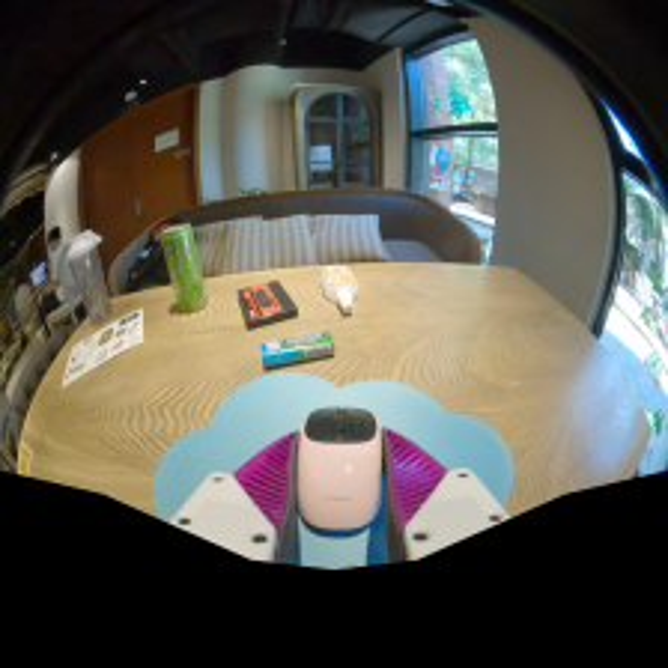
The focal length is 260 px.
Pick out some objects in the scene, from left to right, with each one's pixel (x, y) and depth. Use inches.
green can: [180, 249], 13.7 in
striped cushion: [213, 237], 47.1 in
blue cloud-shaped placemat: [263, 410], 9.5 in
black and orange box: [266, 302], 15.4 in
striped cushion: [281, 243], 43.7 in
arched glass cabinet: [335, 126], 73.9 in
small white bottle: [338, 281], 16.9 in
striped cushion: [338, 237], 44.8 in
gray sofa: [416, 228], 51.5 in

